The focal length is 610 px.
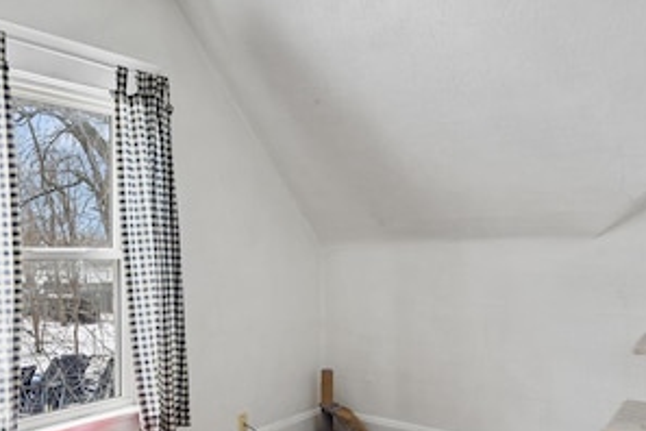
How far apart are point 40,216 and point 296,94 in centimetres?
126

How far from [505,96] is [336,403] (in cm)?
192

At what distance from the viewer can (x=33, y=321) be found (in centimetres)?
221

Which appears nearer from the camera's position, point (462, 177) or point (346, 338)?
point (462, 177)

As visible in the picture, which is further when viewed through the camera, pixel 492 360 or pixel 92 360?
pixel 492 360

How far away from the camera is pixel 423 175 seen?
2.94 meters

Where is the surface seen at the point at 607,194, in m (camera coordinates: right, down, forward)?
(1.12, -0.07, 2.66)

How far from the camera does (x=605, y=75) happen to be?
2292mm

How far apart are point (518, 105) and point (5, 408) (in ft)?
7.06

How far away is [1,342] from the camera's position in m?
1.86

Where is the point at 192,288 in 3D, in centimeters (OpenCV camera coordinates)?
(-62, 34, 277)

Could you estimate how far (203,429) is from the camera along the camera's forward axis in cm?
276

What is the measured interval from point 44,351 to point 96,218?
0.58m

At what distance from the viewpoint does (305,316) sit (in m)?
3.49

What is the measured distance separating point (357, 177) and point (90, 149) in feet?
4.30

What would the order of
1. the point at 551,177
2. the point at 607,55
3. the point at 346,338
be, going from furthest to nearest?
1. the point at 346,338
2. the point at 551,177
3. the point at 607,55

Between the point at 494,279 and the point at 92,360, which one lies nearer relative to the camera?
the point at 92,360

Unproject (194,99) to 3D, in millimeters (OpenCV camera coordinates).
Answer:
(-616, -538, 2874)

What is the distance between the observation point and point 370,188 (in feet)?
10.3

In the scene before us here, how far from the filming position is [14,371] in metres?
1.89

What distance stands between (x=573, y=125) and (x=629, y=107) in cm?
19

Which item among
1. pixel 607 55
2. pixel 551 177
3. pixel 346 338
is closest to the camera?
pixel 607 55

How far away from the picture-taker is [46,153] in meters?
2.30
